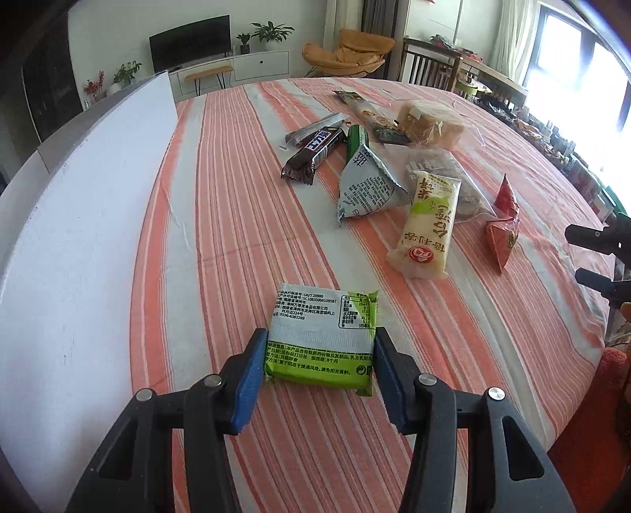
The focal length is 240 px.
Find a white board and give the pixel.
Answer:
(79,221)

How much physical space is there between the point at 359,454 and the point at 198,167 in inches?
10.75

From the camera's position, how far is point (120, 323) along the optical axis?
0.11m

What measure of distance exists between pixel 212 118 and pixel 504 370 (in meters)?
0.45

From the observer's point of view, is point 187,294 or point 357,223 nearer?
point 187,294

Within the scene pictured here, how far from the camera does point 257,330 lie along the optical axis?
109 millimetres

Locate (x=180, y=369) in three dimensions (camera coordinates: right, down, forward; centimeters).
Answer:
(-7.7, 5.5, 11.2)

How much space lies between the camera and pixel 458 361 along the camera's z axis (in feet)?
0.40

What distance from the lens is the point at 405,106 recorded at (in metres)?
0.25

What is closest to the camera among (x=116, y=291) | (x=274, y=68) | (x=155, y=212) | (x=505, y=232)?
(x=116, y=291)

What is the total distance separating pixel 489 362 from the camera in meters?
0.12

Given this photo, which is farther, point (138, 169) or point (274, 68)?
point (274, 68)

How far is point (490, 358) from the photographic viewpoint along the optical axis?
0.12 metres

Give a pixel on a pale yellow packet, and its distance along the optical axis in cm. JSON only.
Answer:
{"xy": [428, 229], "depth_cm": 14.2}

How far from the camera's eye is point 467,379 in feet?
0.38

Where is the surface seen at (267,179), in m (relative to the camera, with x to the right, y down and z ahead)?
(-0.045, -0.081, 0.202)

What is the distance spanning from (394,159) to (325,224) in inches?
5.10

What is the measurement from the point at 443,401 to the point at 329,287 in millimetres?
96

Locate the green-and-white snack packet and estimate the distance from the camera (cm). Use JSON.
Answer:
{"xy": [321, 339], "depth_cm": 10.5}

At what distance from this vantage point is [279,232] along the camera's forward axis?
168mm

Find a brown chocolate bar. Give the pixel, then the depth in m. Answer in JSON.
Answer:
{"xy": [316, 152], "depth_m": 0.198}

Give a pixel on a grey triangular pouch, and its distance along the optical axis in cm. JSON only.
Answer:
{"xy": [364, 185], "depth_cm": 15.8}
